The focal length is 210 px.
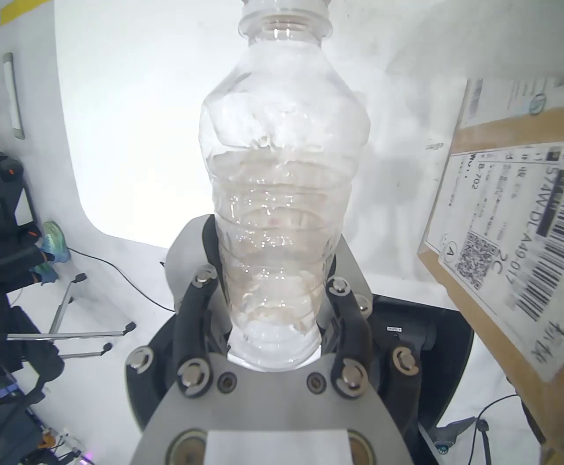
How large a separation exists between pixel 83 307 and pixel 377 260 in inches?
80.42

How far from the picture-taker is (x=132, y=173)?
0.258m

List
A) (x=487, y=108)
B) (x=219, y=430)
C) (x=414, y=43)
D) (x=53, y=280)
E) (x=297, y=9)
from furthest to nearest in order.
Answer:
1. (x=53, y=280)
2. (x=414, y=43)
3. (x=487, y=108)
4. (x=297, y=9)
5. (x=219, y=430)

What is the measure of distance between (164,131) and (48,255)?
1.674 meters

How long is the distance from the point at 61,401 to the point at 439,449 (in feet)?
12.567

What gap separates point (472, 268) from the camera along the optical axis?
0.116m

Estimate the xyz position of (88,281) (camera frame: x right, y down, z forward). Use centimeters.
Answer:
(-126.2, 31.8, 135.6)

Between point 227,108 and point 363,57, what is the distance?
0.518ft

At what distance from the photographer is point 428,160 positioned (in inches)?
6.76

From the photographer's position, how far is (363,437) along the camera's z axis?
0.046 m

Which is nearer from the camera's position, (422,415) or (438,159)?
(438,159)

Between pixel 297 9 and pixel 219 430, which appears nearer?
pixel 219 430

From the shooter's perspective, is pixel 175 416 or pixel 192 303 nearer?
pixel 175 416

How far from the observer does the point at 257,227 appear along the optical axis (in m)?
0.083

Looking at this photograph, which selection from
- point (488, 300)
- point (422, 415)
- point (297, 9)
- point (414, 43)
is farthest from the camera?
point (422, 415)

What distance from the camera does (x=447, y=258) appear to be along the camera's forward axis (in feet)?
0.474

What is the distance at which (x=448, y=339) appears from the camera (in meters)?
0.540

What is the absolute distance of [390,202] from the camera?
0.191m

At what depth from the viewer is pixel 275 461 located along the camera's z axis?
0.042 m

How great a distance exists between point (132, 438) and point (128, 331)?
5.698 feet

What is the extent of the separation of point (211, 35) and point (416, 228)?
26.0 centimetres

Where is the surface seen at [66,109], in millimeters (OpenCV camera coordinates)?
(-277, -165, 253)

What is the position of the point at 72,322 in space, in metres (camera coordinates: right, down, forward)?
(-1.631, 0.708, 1.579)
